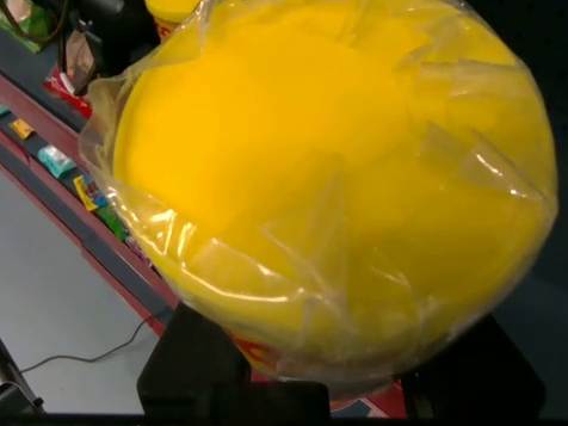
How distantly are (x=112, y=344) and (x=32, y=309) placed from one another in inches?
13.44

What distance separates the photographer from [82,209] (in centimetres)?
96.8

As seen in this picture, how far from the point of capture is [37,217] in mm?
1554

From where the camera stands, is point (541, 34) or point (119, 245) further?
point (119, 245)

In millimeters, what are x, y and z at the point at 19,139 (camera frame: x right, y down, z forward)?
(-769, -215, 1143)

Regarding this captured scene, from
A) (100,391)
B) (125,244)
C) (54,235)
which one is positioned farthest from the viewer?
(54,235)

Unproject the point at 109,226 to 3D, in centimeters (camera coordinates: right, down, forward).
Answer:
(-40.4, 3.1, 90.9)

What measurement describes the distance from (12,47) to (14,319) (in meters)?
1.046

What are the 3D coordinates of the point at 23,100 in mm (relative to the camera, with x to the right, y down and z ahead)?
(-372, -160, 560)

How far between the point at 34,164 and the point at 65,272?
0.477m

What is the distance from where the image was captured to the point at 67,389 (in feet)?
3.959

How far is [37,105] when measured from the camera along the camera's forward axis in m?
0.537

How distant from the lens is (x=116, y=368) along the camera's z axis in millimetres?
1225

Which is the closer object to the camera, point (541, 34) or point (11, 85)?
point (541, 34)

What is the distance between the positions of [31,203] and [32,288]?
0.391 m

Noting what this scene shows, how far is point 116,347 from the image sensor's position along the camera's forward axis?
1.246 m

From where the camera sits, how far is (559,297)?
0.310m

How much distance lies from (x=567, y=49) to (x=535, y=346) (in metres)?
0.257

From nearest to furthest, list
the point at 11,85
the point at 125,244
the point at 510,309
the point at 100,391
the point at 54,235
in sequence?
the point at 510,309
the point at 11,85
the point at 125,244
the point at 100,391
the point at 54,235

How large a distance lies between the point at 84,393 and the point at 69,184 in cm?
65.4

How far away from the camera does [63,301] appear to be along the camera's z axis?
135.2cm

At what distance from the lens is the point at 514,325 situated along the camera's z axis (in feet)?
0.981
